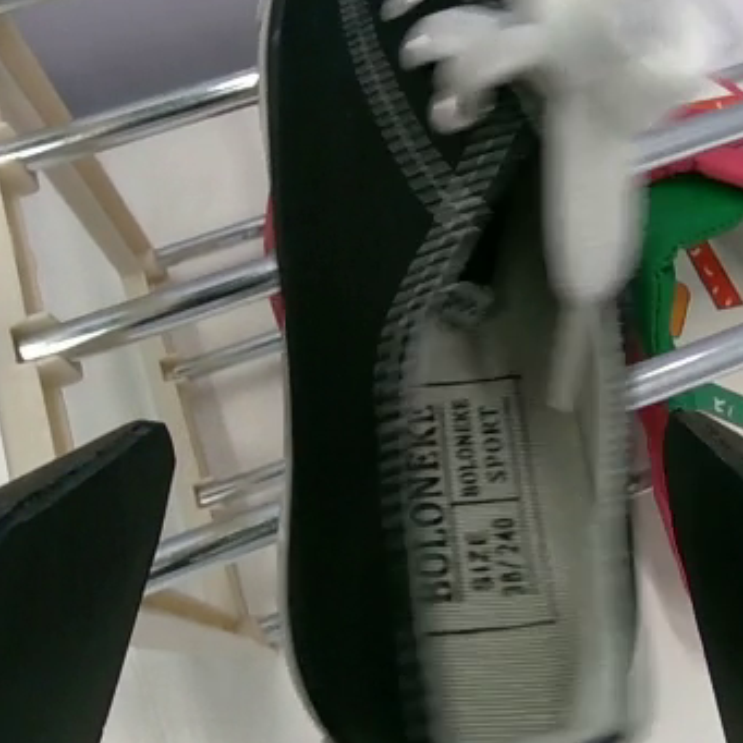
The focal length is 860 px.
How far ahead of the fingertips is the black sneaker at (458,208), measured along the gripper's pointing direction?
1.8 cm
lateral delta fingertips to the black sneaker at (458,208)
right: 0.7 cm
